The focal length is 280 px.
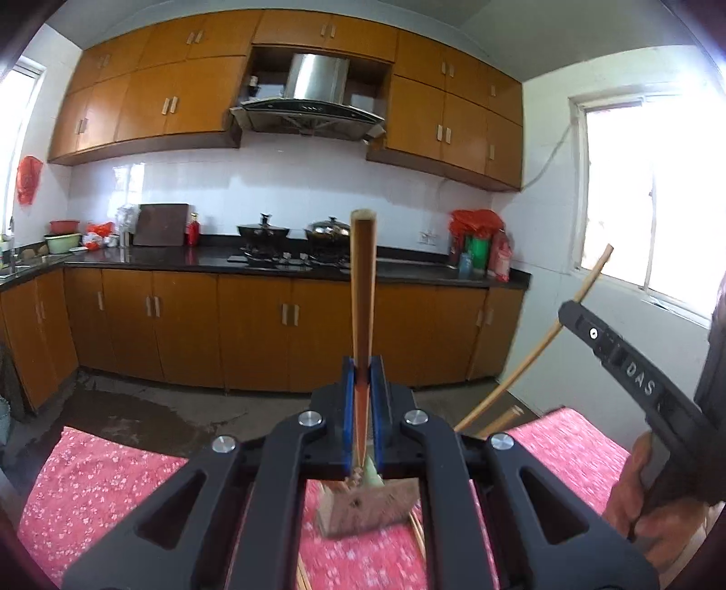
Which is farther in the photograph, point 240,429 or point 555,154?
point 555,154

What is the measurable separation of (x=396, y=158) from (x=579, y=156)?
123.6cm

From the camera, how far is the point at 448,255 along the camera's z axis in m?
2.098

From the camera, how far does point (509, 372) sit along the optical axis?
181.1 cm

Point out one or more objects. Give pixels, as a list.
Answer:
- red floral cloth (114,490)
- wooden chopstick (362,291)

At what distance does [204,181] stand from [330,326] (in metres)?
1.289

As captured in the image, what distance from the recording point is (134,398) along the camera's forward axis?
112.7 cm

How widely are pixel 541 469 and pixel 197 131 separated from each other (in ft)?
5.693

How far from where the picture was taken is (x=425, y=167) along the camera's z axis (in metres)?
1.744

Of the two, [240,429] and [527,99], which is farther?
[527,99]

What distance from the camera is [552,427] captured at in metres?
0.520

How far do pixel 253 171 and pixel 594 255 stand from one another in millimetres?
2287

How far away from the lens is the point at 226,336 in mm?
1302

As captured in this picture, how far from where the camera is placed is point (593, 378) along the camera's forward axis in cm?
110.8

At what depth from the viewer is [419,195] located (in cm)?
193.9

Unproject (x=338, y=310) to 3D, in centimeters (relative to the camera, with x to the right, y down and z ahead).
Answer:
(-11.8, 7.3, 141.5)

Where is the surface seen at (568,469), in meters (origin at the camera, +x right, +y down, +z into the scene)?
(0.432, 0.363, 0.373)

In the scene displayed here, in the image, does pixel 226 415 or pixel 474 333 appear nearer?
pixel 226 415
